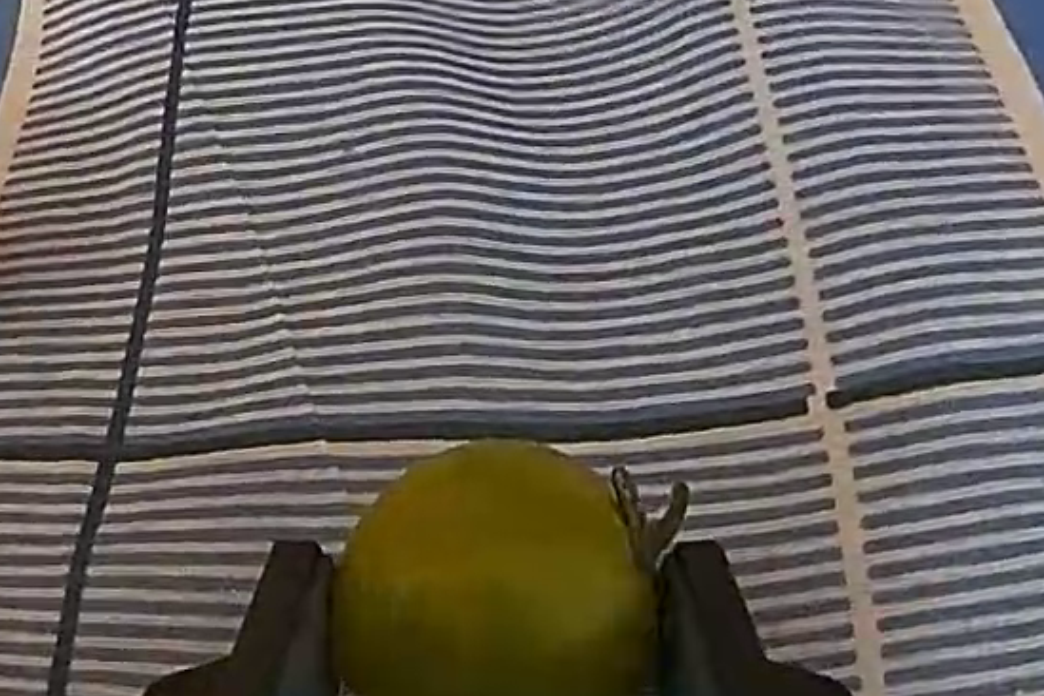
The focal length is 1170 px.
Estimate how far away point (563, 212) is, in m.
0.161
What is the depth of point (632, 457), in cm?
13.7
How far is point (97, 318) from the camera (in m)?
0.165
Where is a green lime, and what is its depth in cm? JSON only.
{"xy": [493, 603], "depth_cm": 10.4}
